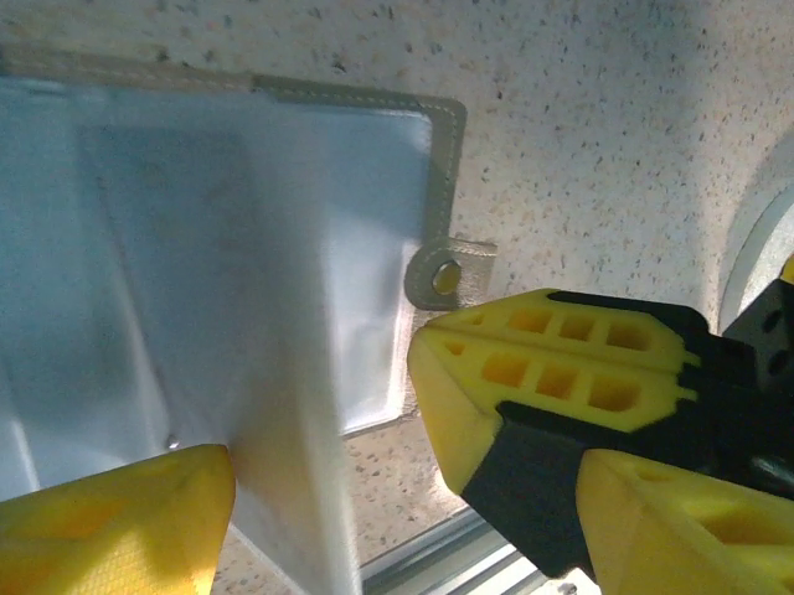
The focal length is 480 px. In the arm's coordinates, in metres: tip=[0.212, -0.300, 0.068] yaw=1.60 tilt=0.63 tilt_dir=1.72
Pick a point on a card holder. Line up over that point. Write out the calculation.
Card holder: at (360, 211)
Going straight down, the gripper lands at: (287, 354)
Error right in the image ≈ 0.022 m
Error up in the image ≈ 0.038 m
Image right, in the arm's axes = (cos(yaw), sin(yaw)) = (cos(1.60), sin(1.60)) = (-0.029, 1.000)
Image up, in the arm's axes = (-sin(yaw), cos(yaw)) = (-1.000, -0.029)
Move = error right × image right + error up × image up = 0.022 × (-0.029, 1.000) + 0.038 × (-1.000, -0.029) = (-0.039, 0.021) m
New position = tip + move = (0.212, -0.300) + (-0.039, 0.021) = (0.173, -0.279) m
Length of the move = √((-0.039)² + 0.021²) = 0.044 m
Lined up to begin with (within 0.02 m)? 0.044 ≥ 0.02, so no
